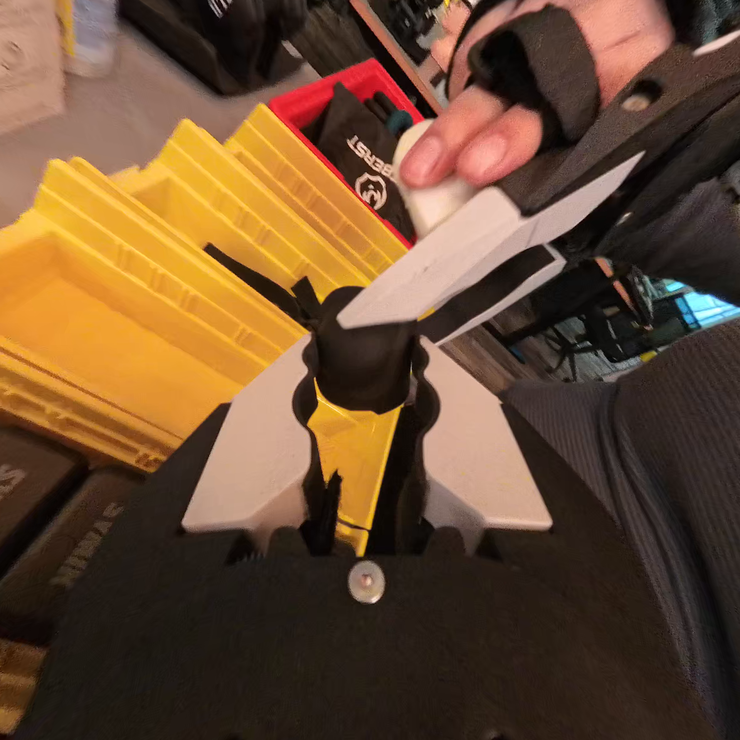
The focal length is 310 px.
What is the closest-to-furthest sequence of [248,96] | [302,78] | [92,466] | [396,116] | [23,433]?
[23,433]
[92,466]
[248,96]
[396,116]
[302,78]

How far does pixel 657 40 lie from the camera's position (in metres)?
0.095

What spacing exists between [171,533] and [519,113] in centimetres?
12.8

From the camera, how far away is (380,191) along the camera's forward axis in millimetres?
491

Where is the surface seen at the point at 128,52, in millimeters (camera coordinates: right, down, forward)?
(-280, -368, 360)

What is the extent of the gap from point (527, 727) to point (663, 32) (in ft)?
0.573

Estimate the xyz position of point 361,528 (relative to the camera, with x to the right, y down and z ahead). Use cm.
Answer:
(-0.6, 10.7, 20.9)

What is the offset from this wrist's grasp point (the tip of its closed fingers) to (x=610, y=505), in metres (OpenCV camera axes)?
(0.153, 0.101, 0.046)

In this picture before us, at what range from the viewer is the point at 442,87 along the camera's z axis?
1.590 meters

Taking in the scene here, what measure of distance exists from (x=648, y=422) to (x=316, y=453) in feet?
0.774

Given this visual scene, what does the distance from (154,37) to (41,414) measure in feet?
1.606

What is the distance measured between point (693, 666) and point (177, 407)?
1.131 feet

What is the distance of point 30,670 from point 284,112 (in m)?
0.470

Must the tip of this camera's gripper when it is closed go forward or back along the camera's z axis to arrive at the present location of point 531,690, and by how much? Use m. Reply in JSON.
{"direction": "back", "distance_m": 0.112}

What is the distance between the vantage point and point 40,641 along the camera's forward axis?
0.459ft

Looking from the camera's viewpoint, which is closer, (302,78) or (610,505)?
(610,505)

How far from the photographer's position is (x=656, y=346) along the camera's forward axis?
2740mm

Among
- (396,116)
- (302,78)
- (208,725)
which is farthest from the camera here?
(302,78)

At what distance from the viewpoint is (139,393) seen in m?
0.240

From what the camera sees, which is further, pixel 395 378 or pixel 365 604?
pixel 395 378

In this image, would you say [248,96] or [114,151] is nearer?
[114,151]

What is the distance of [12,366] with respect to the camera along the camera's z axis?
0.134 metres

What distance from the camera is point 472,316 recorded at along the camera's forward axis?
0.496 feet

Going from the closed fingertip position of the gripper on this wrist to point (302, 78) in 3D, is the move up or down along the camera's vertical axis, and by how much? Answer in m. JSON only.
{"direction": "up", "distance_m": 0.546}

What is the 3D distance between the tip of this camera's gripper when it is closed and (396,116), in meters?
0.569

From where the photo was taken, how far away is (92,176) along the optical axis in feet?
0.614

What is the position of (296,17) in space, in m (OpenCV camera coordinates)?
(-0.110, -0.527, 0.465)
